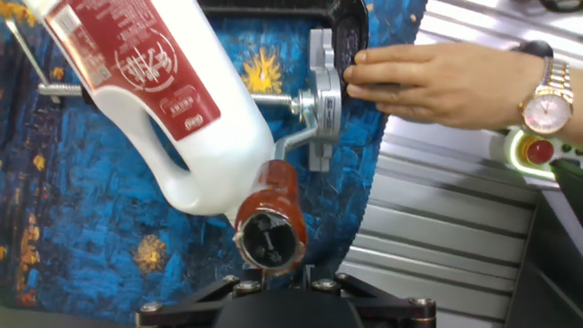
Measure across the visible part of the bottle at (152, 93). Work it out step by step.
Physical size ~ 12.2 cm
Edge pixels: (113, 121), (221, 45)
Apparent size = sqrt((221 - 113)**2 + (121 - 45)**2) = 132 px
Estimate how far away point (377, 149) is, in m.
0.479
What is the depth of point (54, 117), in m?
0.448
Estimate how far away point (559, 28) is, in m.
0.460
